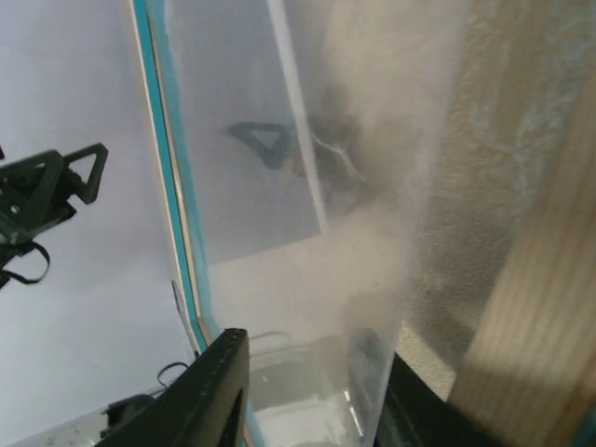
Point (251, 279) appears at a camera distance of 0.213 m.
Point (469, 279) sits 0.075 m from the camera.
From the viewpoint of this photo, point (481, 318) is 0.070 m away.
